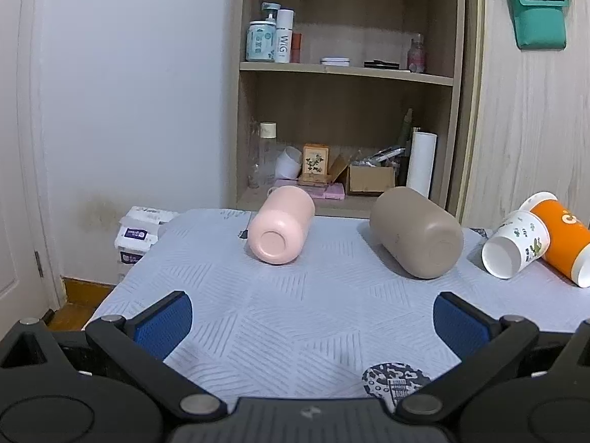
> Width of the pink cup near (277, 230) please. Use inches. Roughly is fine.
2
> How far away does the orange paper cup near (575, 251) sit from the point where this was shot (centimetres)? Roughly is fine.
36
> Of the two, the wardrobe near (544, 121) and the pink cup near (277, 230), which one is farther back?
wardrobe
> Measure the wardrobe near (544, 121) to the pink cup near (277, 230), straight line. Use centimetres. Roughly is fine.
66
